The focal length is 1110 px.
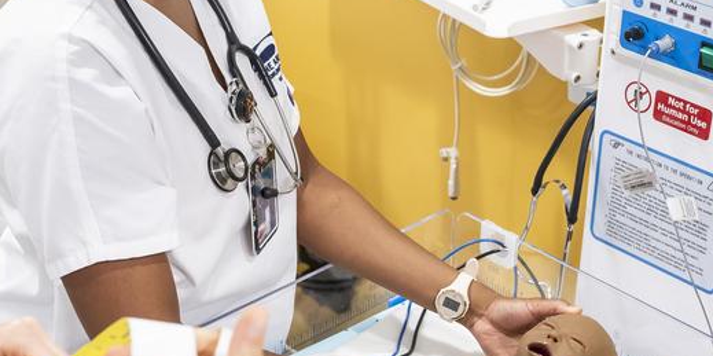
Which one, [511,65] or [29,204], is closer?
[29,204]

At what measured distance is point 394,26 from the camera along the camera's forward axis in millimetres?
2372

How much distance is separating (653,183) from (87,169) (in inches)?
31.0

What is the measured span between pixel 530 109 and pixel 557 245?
30 centimetres

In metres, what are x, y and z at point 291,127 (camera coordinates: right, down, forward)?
(-0.10, -0.08, 1.67)

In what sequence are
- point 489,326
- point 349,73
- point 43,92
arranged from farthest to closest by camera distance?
point 349,73 > point 489,326 > point 43,92

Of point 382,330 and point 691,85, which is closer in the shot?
point 691,85

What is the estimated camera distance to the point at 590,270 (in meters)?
1.74

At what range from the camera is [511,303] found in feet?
5.38

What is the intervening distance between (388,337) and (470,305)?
149mm

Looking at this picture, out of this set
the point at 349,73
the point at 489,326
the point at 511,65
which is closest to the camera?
the point at 489,326

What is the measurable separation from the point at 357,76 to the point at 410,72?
178 millimetres

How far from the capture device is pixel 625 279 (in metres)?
1.69

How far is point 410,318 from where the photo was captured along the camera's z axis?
1.77 m

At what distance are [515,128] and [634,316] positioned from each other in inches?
25.5

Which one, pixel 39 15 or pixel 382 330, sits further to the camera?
pixel 382 330

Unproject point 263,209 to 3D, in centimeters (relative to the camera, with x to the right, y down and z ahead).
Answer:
(-13, 4, 158)

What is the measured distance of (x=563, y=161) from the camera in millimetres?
2138

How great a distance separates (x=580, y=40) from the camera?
5.61 feet

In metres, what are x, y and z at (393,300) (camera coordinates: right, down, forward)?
(0.06, 0.20, 1.82)

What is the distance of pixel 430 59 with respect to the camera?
7.64 ft

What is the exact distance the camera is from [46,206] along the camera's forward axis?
1.36 meters

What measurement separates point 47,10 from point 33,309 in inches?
17.5
